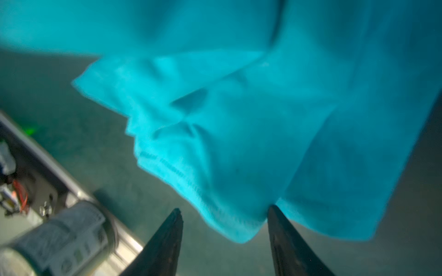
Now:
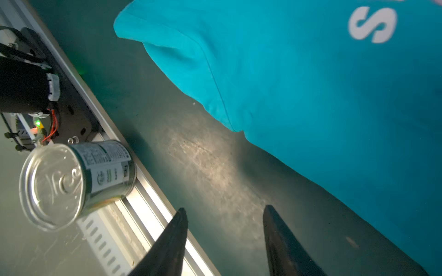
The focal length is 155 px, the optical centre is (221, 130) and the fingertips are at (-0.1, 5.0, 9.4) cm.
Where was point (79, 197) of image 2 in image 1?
out of view
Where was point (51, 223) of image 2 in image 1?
out of view
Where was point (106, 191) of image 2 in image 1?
[81, 271]
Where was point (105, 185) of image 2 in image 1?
[75, 267]
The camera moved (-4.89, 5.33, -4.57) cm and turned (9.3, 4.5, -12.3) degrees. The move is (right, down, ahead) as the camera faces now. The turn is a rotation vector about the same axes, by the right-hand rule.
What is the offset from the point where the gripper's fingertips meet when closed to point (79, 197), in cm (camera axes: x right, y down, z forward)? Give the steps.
Same point in image 1: out of view, so can't triangulate
Depth by eye ≈ 13.6 cm
Right of the camera ≈ -12.5 cm
Down from the camera ≈ 5.6 cm
Offset = (right, down, depth) − fingertips = (-12.5, 5.6, 13.6) − (-0.1, 5.0, 9.4) = (-12.4, 0.6, 4.2) cm
Between the fingers? no
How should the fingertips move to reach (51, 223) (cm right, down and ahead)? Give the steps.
Same point in image 1: out of view, so can't triangulate
Depth by eye ≈ 13.7 cm
Right of the camera ≈ -15.1 cm
Down from the camera ≈ 7.8 cm
Offset = (right, down, depth) − fingertips = (-15.1, 7.8, 13.7) − (-0.1, 5.0, 9.4) = (-15.0, 2.8, 4.3) cm
Between the fingers? no
